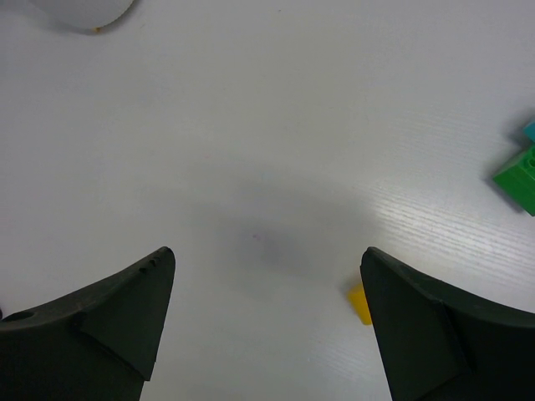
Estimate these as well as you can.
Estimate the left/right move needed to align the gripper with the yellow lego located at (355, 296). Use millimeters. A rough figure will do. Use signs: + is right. 82
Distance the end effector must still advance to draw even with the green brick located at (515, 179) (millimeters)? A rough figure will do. 120
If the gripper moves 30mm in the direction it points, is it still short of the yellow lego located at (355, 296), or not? Yep
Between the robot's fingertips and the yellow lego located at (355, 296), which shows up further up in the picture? The robot's fingertips
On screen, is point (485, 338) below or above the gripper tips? Below
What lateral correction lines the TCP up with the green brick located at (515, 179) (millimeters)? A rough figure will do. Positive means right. 215
